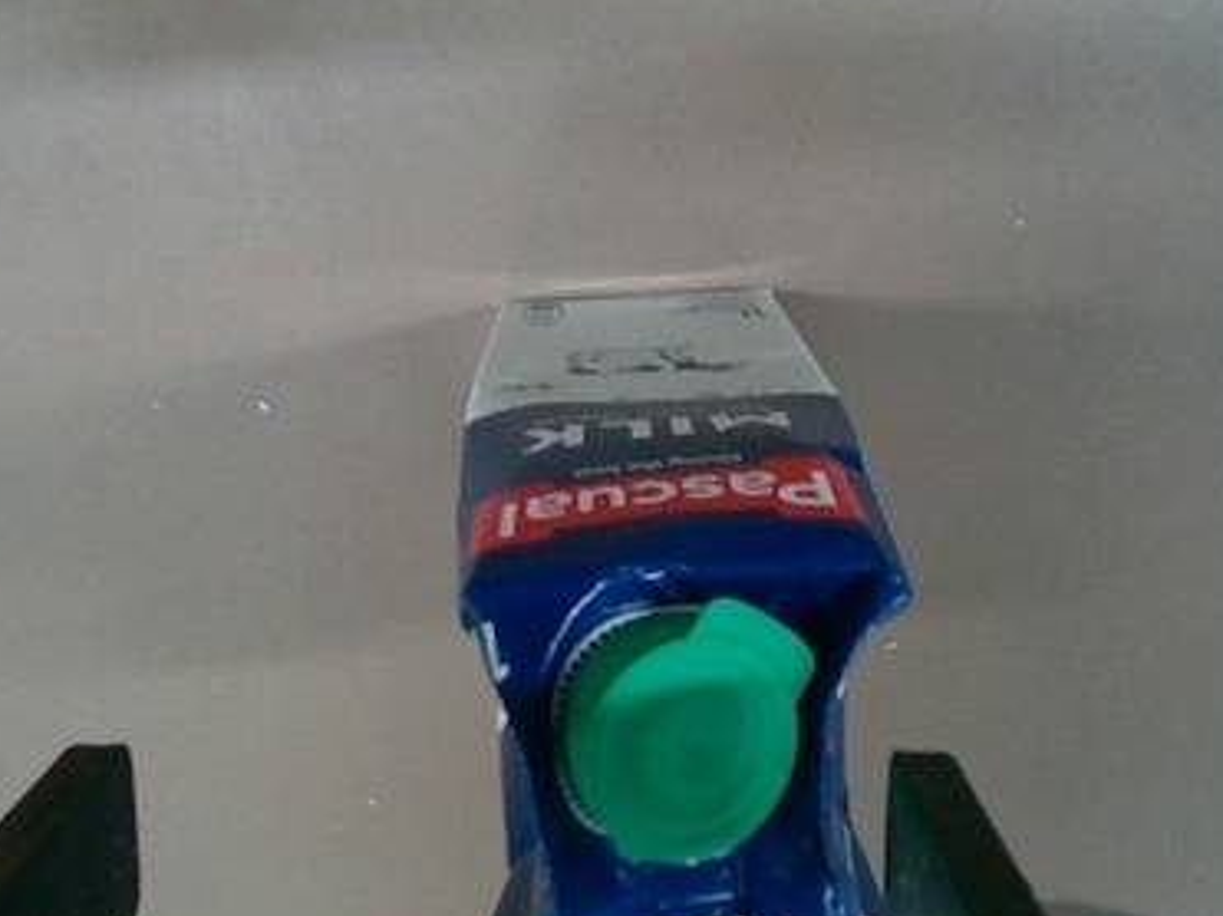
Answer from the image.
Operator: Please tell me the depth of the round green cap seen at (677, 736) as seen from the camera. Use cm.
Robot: Roughly 16.2 centimetres
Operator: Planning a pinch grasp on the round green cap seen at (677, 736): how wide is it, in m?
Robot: Roughly 0.032 metres
